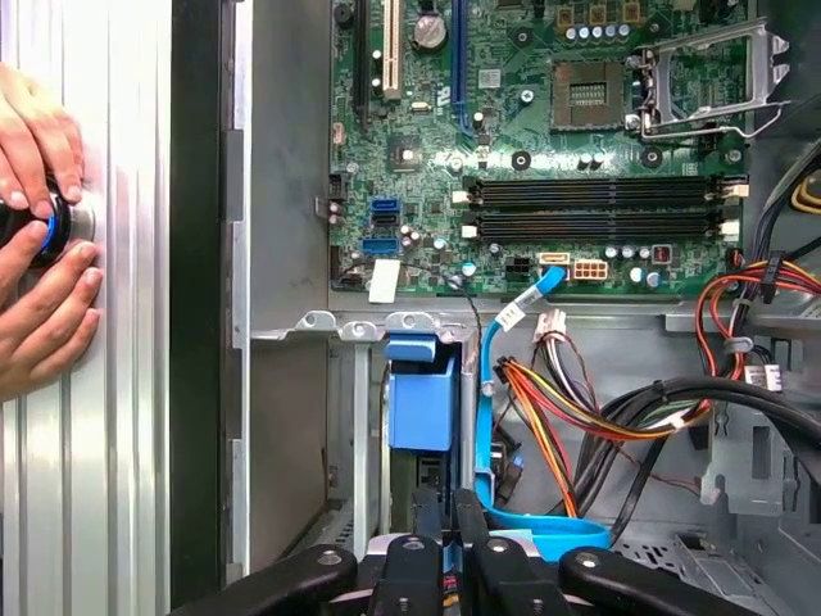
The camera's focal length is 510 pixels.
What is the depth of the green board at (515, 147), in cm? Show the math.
Real span ~ 24.1 cm
Edge pixels: (332, 146), (742, 150)
Apparent span = sqrt((742 - 332)**2 + (150 - 146)**2) = 410 px
Distance = focal length * real span / apparent span = 510 * 24.1 / 410 = 30.0 cm
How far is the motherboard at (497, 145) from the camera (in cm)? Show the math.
Real span ~ 24.2 cm
Edge pixels: (331, 142), (745, 150)
Apparent span = sqrt((745 - 331)**2 + (150 - 142)**2) = 414 px
Distance = focal length * real span / apparent span = 510 * 24.2 / 414 = 29.8 cm
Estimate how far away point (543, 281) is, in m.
0.256
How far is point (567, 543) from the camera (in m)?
0.181
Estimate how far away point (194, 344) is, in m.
0.173
